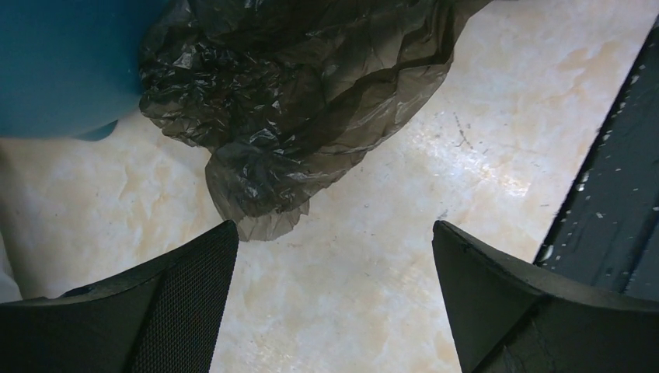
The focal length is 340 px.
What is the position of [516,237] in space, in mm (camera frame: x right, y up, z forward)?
(141, -40, 260)

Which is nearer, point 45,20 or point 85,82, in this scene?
point 45,20

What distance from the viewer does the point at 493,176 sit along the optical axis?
0.863 feet

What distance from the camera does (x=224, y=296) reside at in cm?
13.2

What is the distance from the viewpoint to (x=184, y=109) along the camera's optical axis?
0.626 feet

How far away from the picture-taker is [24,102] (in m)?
0.171

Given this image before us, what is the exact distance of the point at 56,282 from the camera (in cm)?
25.5

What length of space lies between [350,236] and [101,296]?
0.200m

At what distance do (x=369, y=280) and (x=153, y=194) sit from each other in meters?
0.180

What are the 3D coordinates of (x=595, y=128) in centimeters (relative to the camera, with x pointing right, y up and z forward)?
(20.9, 4.6, 26.6)

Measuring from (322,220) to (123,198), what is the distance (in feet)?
0.513

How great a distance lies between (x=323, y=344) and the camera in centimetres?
25.3

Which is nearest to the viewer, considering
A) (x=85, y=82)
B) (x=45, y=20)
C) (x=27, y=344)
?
(x=27, y=344)

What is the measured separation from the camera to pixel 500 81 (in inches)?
10.59

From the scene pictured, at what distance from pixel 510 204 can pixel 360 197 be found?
0.118 m

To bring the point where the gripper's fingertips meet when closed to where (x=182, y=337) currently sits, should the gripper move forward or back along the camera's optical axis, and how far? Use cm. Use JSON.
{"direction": "back", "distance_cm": 5.4}

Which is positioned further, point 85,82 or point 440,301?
point 440,301

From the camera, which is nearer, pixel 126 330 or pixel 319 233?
pixel 126 330

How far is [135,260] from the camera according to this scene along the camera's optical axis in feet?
0.842

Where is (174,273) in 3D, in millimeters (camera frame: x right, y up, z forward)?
(-44, -24, 91)

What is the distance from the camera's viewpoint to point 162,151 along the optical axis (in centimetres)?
26.3

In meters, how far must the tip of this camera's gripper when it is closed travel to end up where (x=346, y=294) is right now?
0.124

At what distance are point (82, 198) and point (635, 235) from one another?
16.97 inches

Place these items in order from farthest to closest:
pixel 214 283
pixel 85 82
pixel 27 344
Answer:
1. pixel 85 82
2. pixel 214 283
3. pixel 27 344

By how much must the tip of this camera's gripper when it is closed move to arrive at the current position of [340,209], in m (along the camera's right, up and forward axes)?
(0.004, 0.002, 0.111)

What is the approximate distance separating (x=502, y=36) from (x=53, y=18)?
29.3 centimetres

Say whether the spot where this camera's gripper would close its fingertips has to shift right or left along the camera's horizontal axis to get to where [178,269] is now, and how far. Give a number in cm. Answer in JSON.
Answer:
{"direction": "left", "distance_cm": 4.4}
